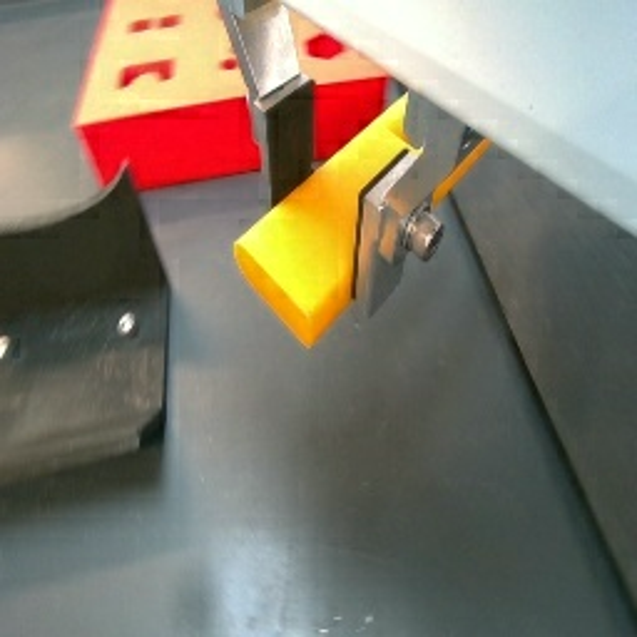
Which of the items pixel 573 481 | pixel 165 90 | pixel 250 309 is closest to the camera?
pixel 573 481

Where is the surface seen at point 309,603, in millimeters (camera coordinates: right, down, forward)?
(-1, 97, 175)

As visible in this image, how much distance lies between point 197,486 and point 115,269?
11.6 centimetres

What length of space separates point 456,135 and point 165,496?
0.184m

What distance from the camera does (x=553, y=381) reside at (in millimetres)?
205

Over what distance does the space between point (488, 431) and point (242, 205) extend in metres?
0.208

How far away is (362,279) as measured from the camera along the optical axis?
122 mm

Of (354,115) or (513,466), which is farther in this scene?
(354,115)

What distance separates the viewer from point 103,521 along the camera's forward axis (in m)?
0.195

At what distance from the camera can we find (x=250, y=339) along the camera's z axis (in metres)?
0.243

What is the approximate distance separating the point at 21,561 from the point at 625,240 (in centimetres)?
32.2

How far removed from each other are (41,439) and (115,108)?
180 mm

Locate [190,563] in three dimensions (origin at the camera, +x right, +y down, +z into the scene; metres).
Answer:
(-0.058, 0.088, 0.184)

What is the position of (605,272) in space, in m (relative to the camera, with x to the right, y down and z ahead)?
(0.151, -0.018, 0.197)

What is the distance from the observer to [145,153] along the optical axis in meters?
0.294

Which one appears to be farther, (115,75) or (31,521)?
(115,75)

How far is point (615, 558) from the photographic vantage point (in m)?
0.170

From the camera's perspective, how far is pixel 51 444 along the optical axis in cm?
18.7

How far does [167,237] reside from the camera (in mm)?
288

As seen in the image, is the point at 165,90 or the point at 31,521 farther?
the point at 165,90

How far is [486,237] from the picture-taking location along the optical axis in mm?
256

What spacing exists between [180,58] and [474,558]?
1.079 ft

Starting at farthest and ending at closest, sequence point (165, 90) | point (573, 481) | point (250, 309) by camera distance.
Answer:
point (165, 90), point (250, 309), point (573, 481)
